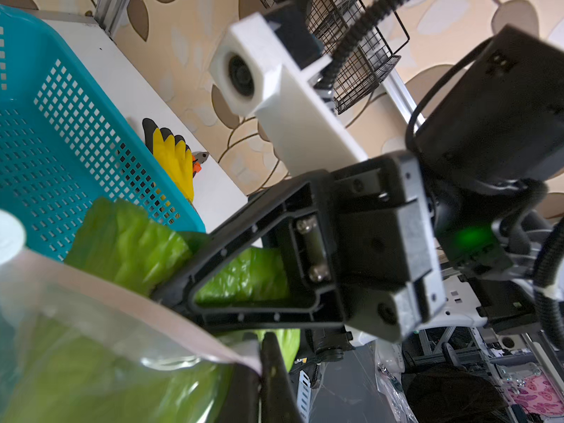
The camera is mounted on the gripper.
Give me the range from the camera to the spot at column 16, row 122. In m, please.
0.288
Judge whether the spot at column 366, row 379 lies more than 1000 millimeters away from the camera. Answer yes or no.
No
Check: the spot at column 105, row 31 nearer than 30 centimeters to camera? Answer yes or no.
No
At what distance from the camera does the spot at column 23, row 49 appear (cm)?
26.9
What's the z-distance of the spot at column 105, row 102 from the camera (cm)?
29.4
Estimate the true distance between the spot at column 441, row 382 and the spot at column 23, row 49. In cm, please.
277.4
